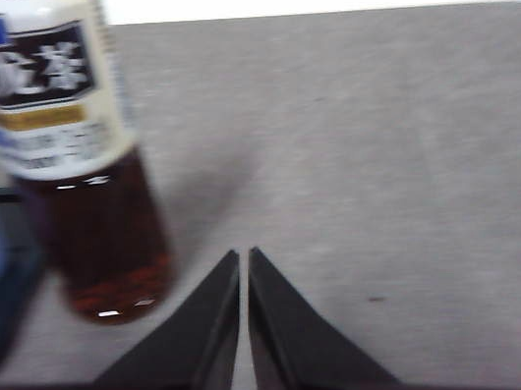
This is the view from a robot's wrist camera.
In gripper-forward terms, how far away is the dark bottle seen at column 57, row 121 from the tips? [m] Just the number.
0.061
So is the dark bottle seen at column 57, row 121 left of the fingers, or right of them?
left
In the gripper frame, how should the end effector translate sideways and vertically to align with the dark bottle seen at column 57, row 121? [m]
0.072 to the left; 0.023 up
